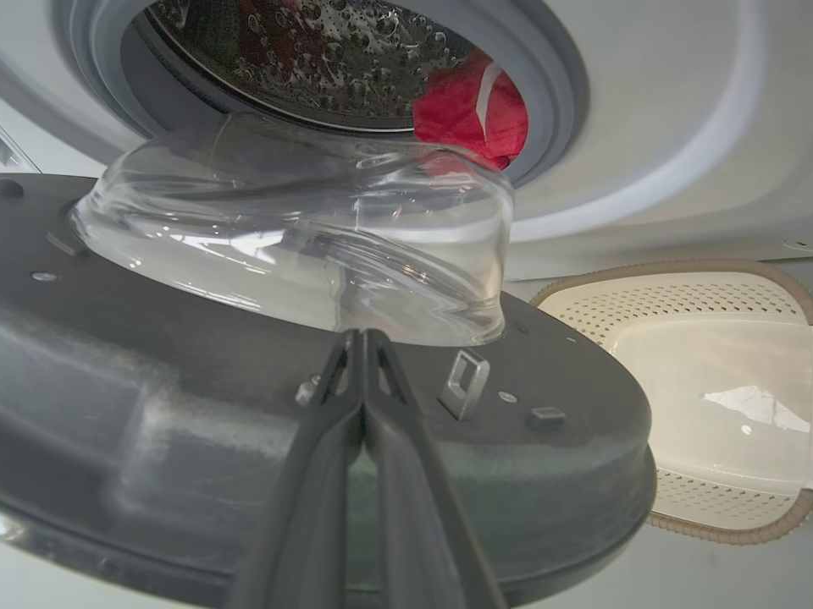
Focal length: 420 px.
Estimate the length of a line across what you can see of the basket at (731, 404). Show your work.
Physical size ≈ 25.0 cm
Edge pixels: (656, 264), (797, 526)
Size in the image = √((797 - 656)² + (526 - 264)²) = 298 px
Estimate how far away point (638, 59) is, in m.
0.181
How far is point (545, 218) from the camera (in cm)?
36.8
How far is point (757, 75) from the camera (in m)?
0.162
